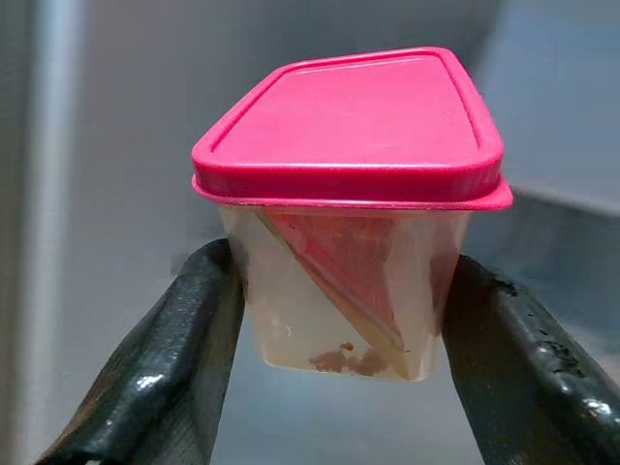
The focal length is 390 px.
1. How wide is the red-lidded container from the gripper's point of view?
58 millimetres or so.
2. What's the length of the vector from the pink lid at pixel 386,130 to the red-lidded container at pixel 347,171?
I get 20 millimetres.
